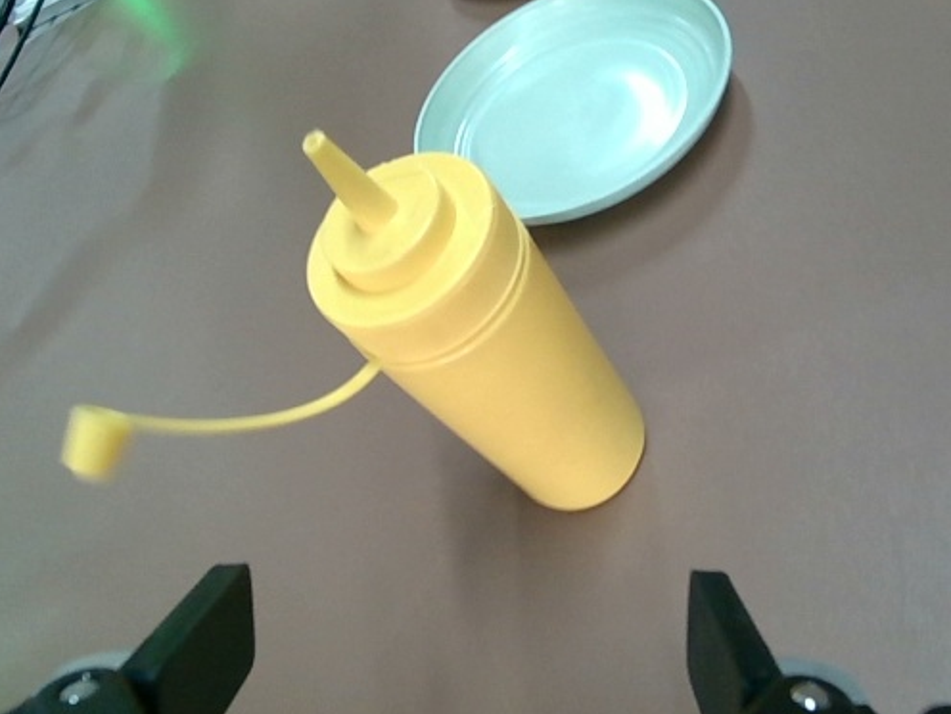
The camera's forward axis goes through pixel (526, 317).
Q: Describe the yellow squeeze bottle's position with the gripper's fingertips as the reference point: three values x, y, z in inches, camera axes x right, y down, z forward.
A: (-0.6, -2.8, 1.3)
